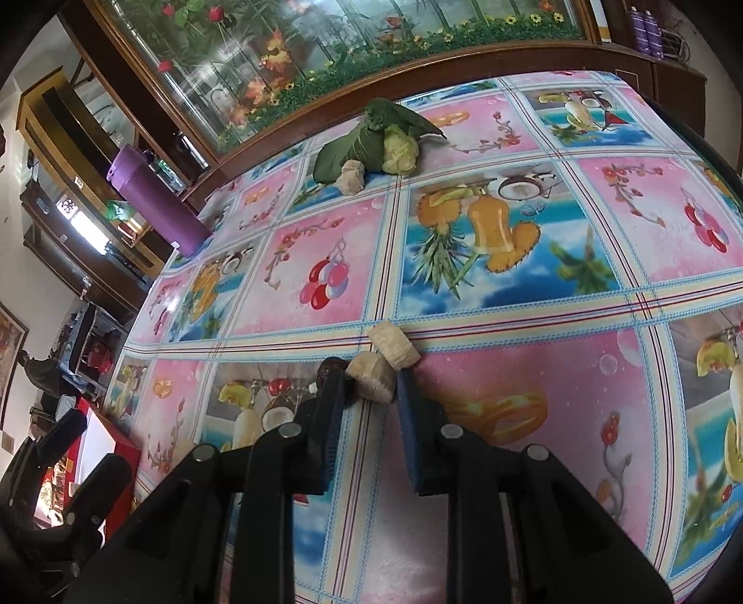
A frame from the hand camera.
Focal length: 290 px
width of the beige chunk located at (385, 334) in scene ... 1.4 cm.
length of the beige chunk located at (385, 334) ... 2.6 cm.
